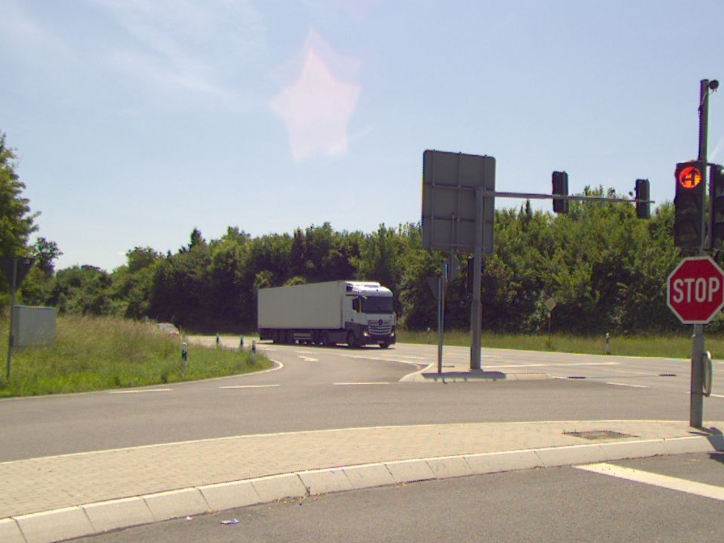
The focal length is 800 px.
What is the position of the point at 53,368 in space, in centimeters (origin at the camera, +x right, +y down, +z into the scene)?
(-781, 235, 1975)

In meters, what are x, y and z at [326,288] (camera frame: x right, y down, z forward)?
(-2.30, 1.12, 50.96)

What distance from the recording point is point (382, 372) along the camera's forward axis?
22.8m

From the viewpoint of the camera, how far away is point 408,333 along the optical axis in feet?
198

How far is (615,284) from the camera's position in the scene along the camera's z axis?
5538cm

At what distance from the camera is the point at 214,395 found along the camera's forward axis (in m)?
15.0

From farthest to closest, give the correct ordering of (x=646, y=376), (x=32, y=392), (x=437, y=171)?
(x=437, y=171) → (x=646, y=376) → (x=32, y=392)

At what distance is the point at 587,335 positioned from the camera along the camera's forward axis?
46.8 metres

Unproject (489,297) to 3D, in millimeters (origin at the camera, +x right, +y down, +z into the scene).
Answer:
(9802, 1996, 61897)

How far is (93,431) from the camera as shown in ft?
34.5

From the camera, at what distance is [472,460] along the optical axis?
323 inches

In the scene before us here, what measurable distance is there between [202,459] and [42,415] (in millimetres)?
5616

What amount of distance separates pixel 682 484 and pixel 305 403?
24.6 ft

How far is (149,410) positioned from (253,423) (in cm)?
214

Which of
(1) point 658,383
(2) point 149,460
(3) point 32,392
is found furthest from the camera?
(1) point 658,383

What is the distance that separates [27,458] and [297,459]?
2669 mm

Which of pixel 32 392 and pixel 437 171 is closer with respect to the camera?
pixel 32 392

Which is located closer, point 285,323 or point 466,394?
point 466,394

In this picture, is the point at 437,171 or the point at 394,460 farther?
the point at 437,171

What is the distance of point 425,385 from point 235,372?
22.0 feet

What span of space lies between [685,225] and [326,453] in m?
55.4

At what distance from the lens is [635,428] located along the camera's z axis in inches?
401

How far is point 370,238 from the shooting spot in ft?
237
